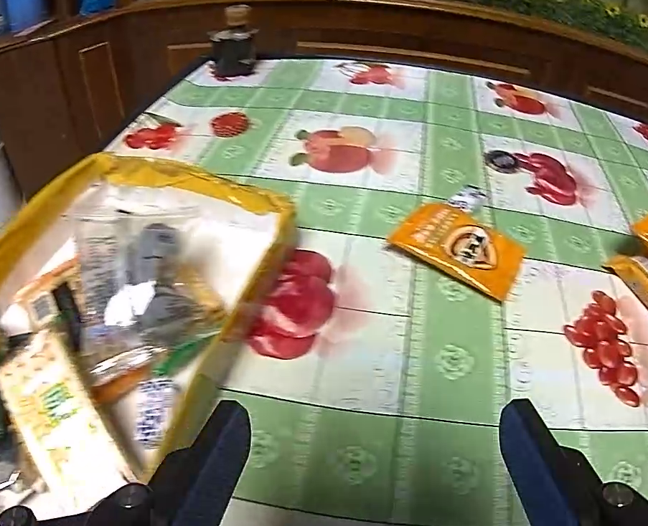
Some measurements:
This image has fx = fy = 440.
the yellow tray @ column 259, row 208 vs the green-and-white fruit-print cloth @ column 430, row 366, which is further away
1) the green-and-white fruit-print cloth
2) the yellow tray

2)

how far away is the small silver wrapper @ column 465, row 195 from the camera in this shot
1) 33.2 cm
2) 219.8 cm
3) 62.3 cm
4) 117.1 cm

1)

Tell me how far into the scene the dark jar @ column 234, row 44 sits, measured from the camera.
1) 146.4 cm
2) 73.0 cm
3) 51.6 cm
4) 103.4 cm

3)

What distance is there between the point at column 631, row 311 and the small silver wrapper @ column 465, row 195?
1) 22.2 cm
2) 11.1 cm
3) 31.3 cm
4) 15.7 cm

4)

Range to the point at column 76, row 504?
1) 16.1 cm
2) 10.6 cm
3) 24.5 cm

1)

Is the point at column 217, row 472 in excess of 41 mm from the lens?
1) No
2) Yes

2)

